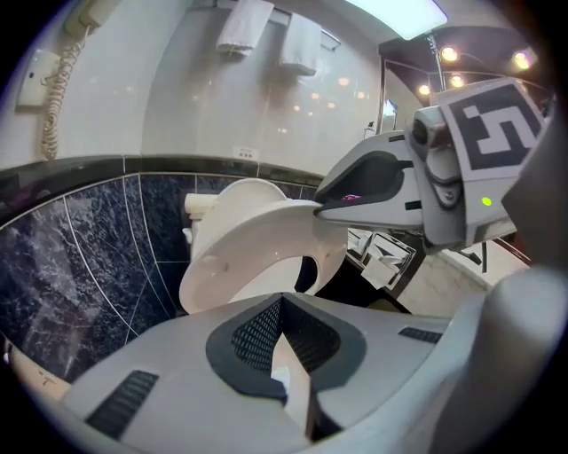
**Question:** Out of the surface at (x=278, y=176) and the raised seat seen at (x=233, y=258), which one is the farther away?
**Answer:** surface at (x=278, y=176)

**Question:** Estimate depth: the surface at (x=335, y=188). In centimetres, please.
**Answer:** 13.6

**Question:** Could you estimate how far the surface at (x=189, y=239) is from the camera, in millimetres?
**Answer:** 390

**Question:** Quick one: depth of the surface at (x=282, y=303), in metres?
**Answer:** 0.099

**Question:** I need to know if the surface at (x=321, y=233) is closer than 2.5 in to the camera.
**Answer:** No.

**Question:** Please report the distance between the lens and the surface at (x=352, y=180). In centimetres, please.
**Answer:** 13.6

